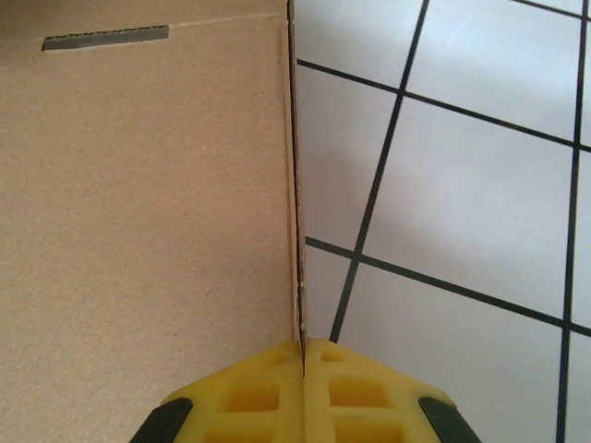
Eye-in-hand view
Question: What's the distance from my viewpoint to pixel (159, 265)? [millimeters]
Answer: 136 mm

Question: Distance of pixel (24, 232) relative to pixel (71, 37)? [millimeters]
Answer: 94 mm

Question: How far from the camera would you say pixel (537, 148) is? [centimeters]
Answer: 19.7 cm

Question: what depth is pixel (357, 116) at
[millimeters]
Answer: 197 mm

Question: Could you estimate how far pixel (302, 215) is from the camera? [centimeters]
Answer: 16.6 cm

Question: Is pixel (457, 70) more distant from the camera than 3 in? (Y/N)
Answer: Y

